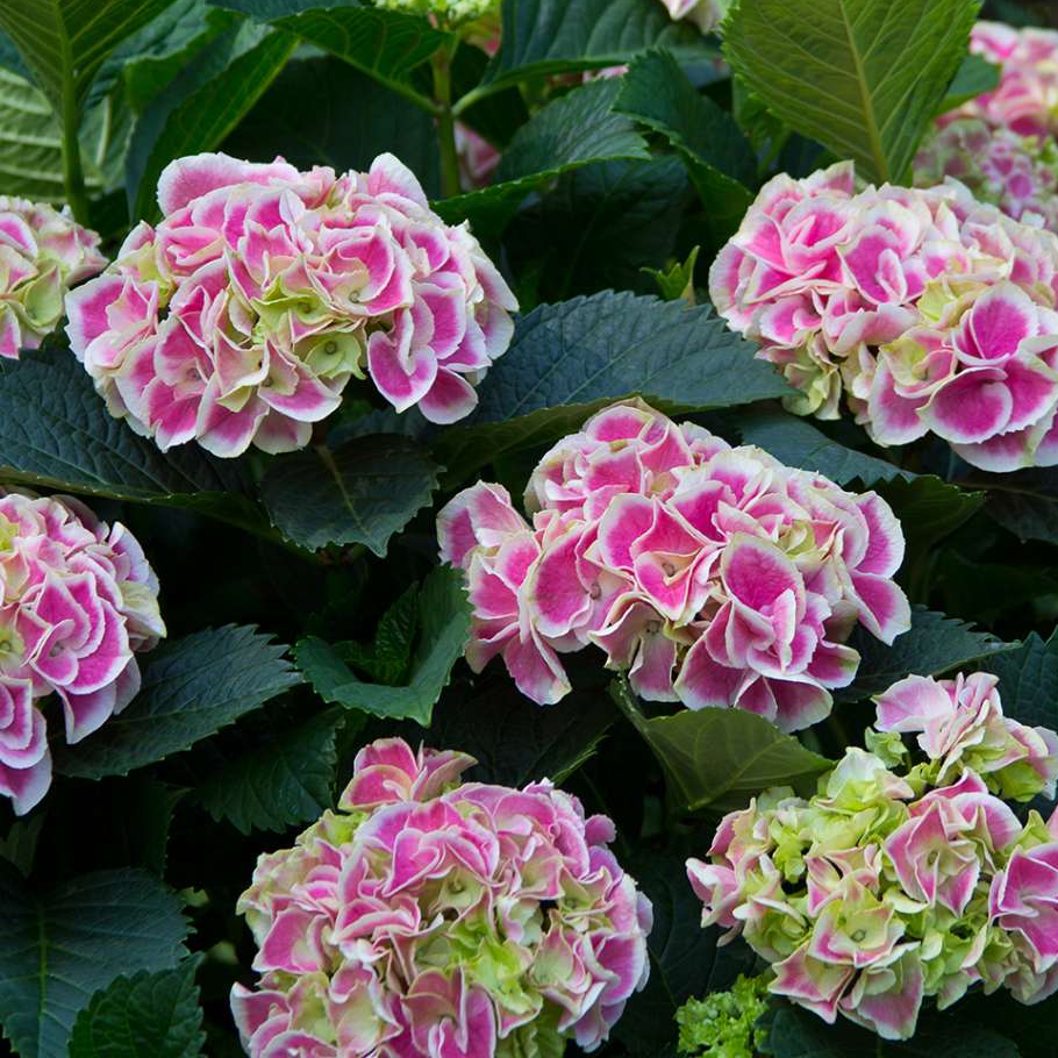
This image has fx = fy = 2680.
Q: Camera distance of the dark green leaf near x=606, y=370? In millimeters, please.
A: 898
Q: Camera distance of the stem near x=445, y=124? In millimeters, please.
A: 1055
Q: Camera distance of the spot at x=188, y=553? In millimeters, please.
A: 979
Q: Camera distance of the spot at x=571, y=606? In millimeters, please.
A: 818
